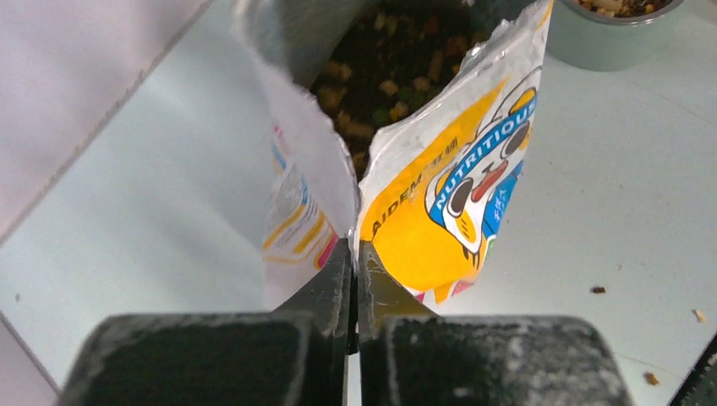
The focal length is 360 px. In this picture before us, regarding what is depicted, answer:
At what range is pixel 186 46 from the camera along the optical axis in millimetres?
515

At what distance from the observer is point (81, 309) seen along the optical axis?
448mm

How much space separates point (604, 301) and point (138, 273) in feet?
1.704

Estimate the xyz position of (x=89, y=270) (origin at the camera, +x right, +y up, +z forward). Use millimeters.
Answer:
(-346, -84, 459)

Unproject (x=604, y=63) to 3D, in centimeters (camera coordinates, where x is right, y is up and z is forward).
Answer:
(26.5, 15.2, 39.2)

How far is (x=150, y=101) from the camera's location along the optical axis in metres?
0.503

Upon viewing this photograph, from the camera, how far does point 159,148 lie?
482 mm

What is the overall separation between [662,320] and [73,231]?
0.680 m

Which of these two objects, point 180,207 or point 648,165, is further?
point 180,207

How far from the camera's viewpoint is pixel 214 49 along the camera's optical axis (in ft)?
1.652

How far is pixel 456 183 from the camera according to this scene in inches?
6.53

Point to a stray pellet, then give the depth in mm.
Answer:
[598, 289], 351 mm

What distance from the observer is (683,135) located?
37.0cm

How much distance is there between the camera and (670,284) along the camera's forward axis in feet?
1.122

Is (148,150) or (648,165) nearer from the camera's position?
(648,165)

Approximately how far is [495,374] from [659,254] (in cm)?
42.5

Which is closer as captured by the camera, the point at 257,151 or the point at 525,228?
the point at 525,228

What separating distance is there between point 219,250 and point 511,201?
337 millimetres
